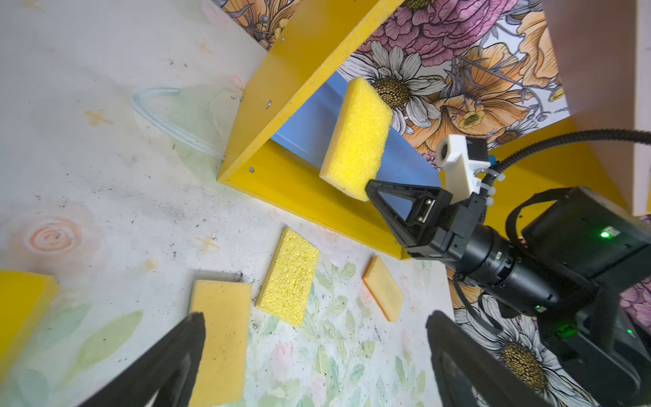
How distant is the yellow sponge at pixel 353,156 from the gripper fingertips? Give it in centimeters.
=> 20.1
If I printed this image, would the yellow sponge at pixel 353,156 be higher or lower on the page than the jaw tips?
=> higher
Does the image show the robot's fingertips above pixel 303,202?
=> no
